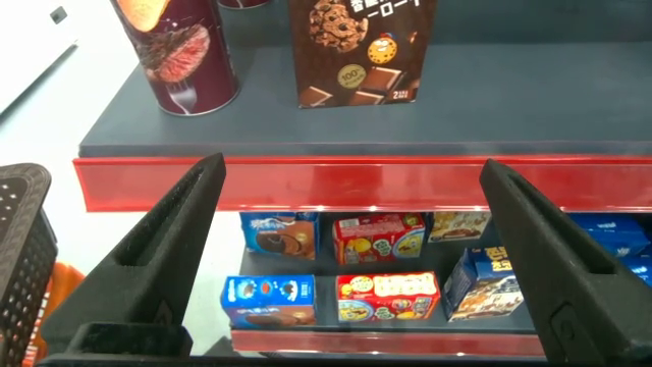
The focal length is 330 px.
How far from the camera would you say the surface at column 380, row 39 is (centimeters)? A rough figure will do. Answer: 21 centimeters.
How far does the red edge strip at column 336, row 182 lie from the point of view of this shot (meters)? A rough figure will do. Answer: 0.22 meters.
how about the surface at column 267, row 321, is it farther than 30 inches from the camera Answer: No.
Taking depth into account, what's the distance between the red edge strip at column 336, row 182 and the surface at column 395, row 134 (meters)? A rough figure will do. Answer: 0.05 meters.
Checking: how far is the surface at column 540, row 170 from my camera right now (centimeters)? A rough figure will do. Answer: 21 centimeters.
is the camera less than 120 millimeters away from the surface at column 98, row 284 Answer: Yes.
